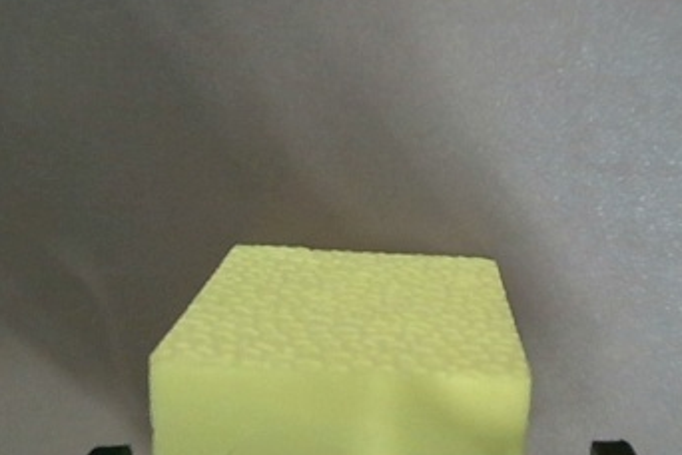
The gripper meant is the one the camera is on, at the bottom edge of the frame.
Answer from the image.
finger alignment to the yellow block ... Left: 0.1 cm, up: 3.1 cm.
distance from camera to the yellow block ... 11.9 cm.
